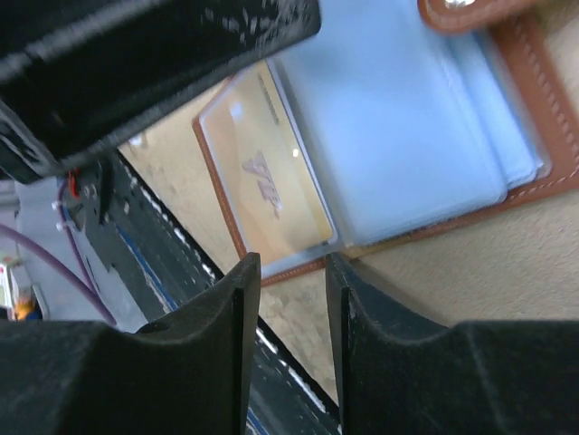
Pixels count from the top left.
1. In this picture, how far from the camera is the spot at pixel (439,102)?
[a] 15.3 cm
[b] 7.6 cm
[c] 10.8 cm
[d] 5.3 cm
c
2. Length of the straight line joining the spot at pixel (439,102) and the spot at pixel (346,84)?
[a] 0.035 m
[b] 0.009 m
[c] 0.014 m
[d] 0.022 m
a
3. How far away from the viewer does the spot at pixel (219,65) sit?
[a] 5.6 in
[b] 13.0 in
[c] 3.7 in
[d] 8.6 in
c
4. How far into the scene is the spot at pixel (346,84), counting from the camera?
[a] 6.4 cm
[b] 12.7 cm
b
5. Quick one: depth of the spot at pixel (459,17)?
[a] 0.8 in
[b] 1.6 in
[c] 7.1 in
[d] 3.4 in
d
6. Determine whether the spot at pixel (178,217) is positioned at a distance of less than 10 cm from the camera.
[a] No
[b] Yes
a
